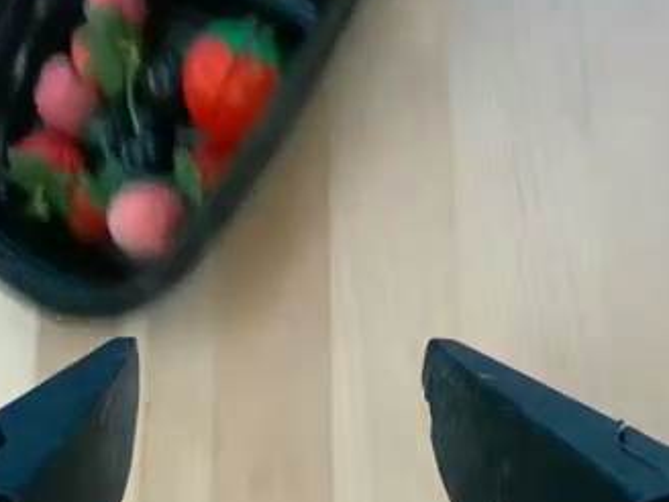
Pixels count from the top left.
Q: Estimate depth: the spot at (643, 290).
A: Depth: 234 millimetres.
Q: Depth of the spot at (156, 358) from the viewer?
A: The spot at (156, 358) sits about 275 millimetres away.
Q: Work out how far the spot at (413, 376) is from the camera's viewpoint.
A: Looks like 247 millimetres.
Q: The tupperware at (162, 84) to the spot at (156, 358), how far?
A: Looks like 117 millimetres.
